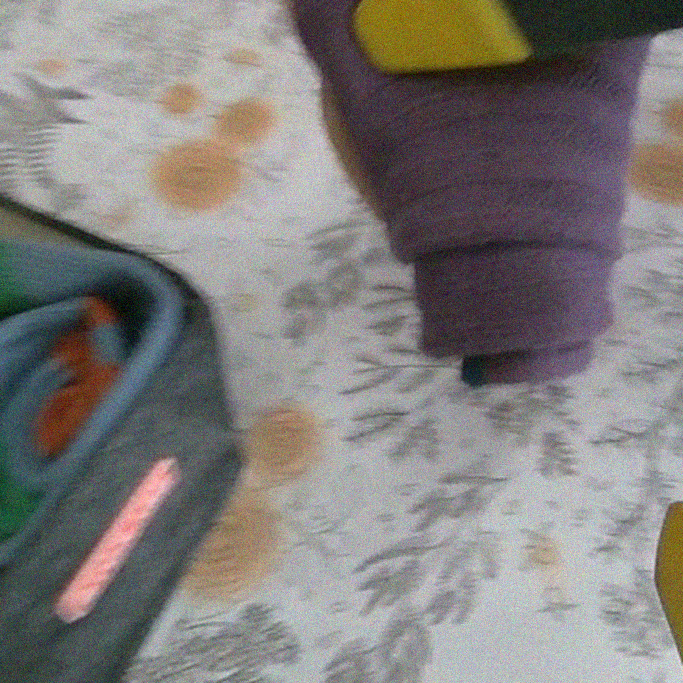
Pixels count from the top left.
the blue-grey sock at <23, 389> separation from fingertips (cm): 11.8
